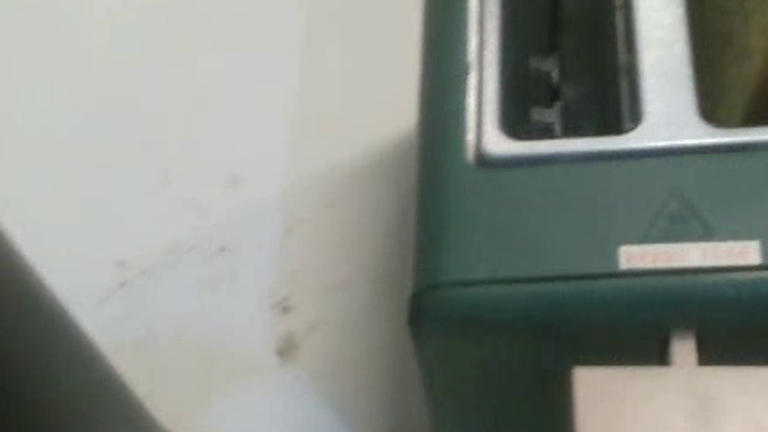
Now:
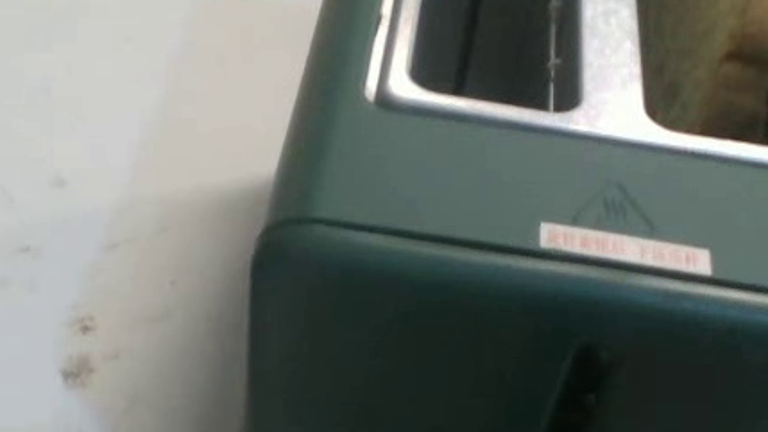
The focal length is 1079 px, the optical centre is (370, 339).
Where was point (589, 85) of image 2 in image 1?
[650, 97]
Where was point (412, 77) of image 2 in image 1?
[502, 129]
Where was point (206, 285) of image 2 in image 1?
[373, 248]
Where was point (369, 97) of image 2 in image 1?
[470, 160]
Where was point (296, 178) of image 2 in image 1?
[425, 247]
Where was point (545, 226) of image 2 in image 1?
[622, 249]
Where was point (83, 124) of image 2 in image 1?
[240, 120]
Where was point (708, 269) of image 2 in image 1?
[758, 259]
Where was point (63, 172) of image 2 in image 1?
[235, 171]
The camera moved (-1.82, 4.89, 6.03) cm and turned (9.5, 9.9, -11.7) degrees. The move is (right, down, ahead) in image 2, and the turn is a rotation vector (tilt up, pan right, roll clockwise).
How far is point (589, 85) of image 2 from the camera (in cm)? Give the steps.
Match in image 1: (650, 97)
Lens distortion: small
With the camera's turn undone = (650, 97) rotated by (-9.5, -9.9, 11.7) degrees = (478, 323)
Disparity in y = 323 - 85 = 238 px
Pixels from centre = 323 - 339 = -16 px
Depth = (focal length * move down - pixels from centre * move ahead) / disparity = (1079 * 4.89 - (-16) * 6.03) / 238 = (5276.31 - (-96.48)) / 238 = 5372.79 / 238 = 22.6 cm
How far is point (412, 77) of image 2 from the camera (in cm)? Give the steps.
Match in image 1: (502, 129)
Lens distortion: small
With the camera's turn undone = (502, 129) rotated by (-9.5, -9.9, 11.7) degrees = (336, 322)
Disparity in y = 322 - 77 = 245 px
Pixels from centre = 322 - 339 = -17 px
Depth = (focal length * move down - pixels from centre * move ahead) / disparity = (1079 * 4.89 - (-17) * 6.03) / 245 = (5276.31 - (-102.51)) / 245 = 5378.82 / 245 = 22.0 cm
